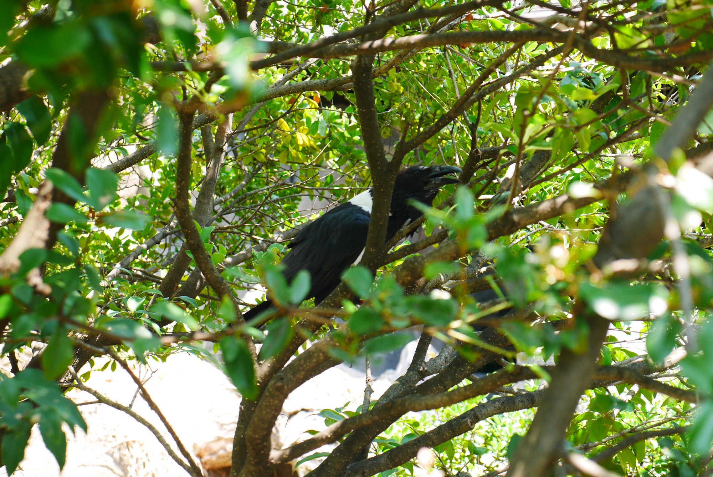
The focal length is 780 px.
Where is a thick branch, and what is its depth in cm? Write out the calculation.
Location: (186, 208)
Endpoints: (179, 109), (219, 296)
Apparent size = √((219 - 179)² + (296 - 109)²) = 191 px
Physical size ≈ 32.0 cm
Depth = focal length · physical size / apparent size = 780 · 32.0 / 191 = 130.7 cm
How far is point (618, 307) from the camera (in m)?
0.876
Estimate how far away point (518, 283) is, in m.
0.933
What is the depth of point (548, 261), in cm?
95.6
